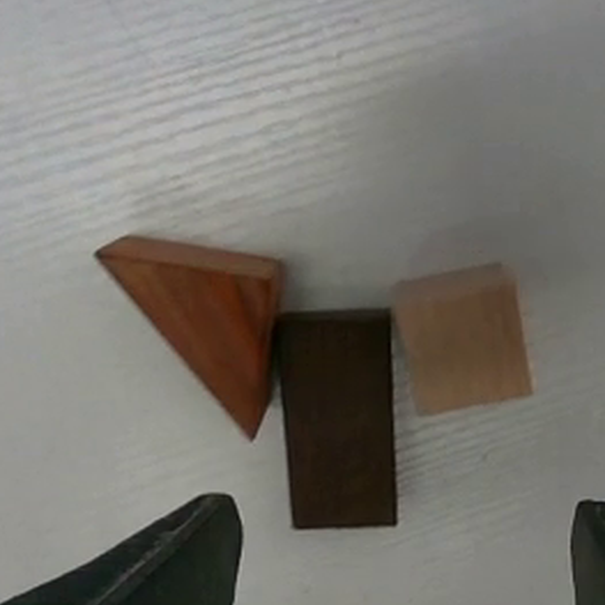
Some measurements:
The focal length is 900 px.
> Looking from the camera, where would a wedge on the pale cube at <465, 339> stop it from drifting sideways into the dark brown block at <339, 417>, left or right? Return JSON.
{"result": "left"}
> Reading this photo left to right like a line of text, which comes first, the dark brown block at <339, 417> or the red-brown wedge at <201, 320>? Return JSON.
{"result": "the red-brown wedge"}
> Pushed sideways the long way to the frame's border, which border does the pale cube at <465, 339> hit, right or left? Return JSON.
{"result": "left"}
> In a NumPy image array indexed as img[row, col] with row 0 at the top, is the row index of the dark brown block at <339, 417> larger than that of the red-brown wedge at <201, 320>? Return JSON.
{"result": "yes"}
> Hooking the red-brown wedge at <201, 320> and towing it leftward across the picture would take it which way, toward the centre or away from the centre? Return JSON.
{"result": "away from the centre"}
